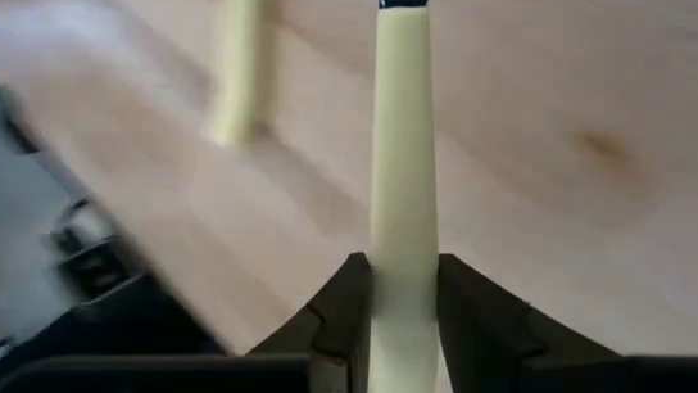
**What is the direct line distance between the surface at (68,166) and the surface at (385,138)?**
approx 0.366 m

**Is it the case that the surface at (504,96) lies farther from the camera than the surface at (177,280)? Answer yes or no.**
No

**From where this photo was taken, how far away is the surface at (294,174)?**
It's about 0.194 m away.

